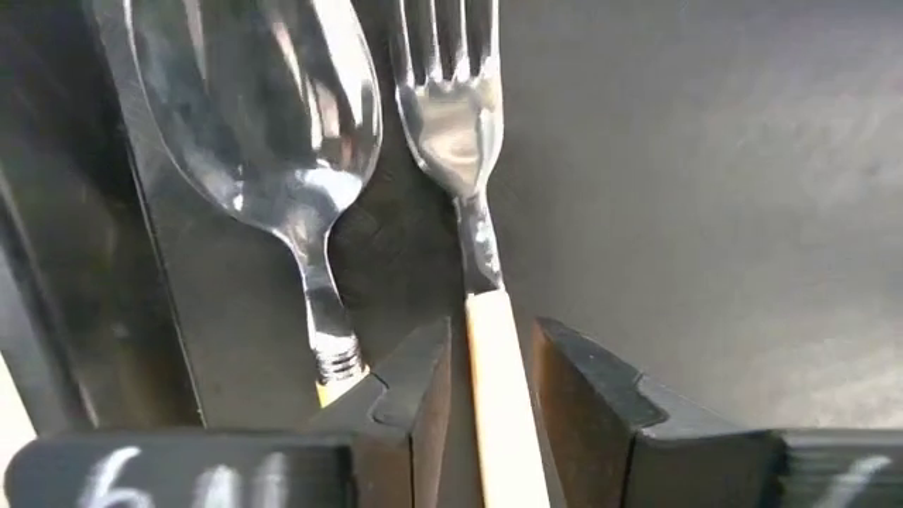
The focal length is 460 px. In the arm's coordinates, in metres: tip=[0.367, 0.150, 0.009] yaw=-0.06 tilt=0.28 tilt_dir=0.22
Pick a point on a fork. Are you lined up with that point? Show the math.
Fork: at (474, 254)
Spot straight below the gripper: (485, 324)
Gap right in the image ≈ -0.001 m
Gap up in the image ≈ 0.017 m
Image right, in the arm's axes = (cos(yaw), sin(yaw)) = (cos(-0.06), sin(-0.06)) = (0.998, -0.060)
Image up, in the arm's axes = (-sin(yaw), cos(yaw)) = (0.060, 0.998)
Move = gap right × image right + gap up × image up = -0.001 × (0.998, -0.060) + 0.017 × (0.060, 0.998) = (0.000, 0.017) m
Goal = tip + move = (0.367, 0.150) + (0.000, 0.017) = (0.367, 0.167) m
Length of the move = √(0.000² + 0.017²) = 0.017 m
Lined up (within 0.02 m)? 0.017 < 0.02, so yes
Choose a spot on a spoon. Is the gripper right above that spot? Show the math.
Spoon: at (284, 141)
Spot straight below the gripper: (485, 324)
Gap right in the image ≈ -0.044 m
Gap up in the image ≈ 0.045 m
Image right, in the arm's axes = (cos(yaw), sin(yaw)) = (cos(-0.06), sin(-0.06)) = (0.998, -0.060)
Image up, in the arm's axes = (-sin(yaw), cos(yaw)) = (0.060, 0.998)
Move = gap right × image right + gap up × image up = -0.044 × (0.998, -0.060) + 0.045 × (0.060, 0.998) = (-0.041, 0.048) m
Goal = tip + move = (0.367, 0.150) + (-0.041, 0.048) = (0.326, 0.198) m
Length of the move = √((-0.041)² + 0.048²) = 0.063 m
Lined up (within 0.02 m)? 0.063 ≥ 0.02, so no
